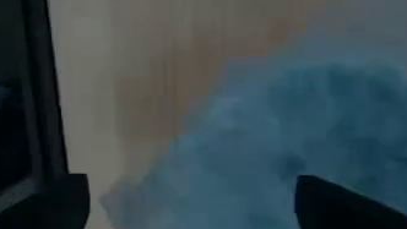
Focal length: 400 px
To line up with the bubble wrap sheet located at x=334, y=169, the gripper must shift right.
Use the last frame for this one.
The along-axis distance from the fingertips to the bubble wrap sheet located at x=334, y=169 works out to 9.0 cm.
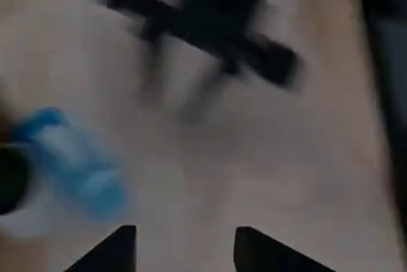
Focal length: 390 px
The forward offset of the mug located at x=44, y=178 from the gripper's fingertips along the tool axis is 22.6 cm.
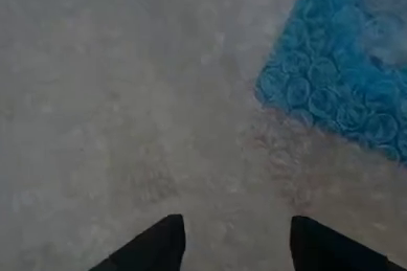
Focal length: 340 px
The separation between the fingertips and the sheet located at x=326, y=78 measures 8.0 cm.
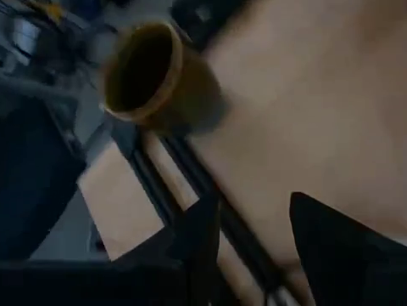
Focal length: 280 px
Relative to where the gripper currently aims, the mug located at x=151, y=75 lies 9.6 cm to the left and 3.5 cm up.
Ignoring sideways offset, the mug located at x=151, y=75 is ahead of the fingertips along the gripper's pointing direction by 22.0 cm.
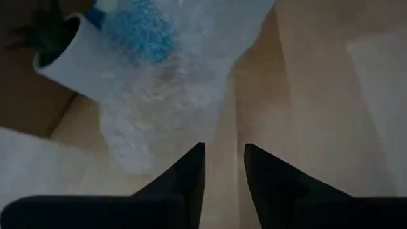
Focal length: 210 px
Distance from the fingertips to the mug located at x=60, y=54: 19.5 cm.
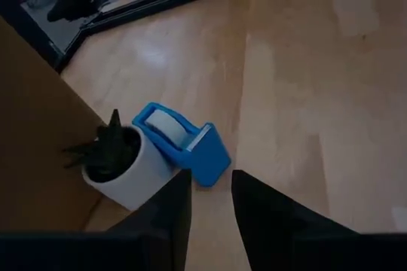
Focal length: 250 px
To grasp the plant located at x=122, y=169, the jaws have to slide left.
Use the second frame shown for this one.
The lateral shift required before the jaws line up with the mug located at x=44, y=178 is 10.3 cm to the left.
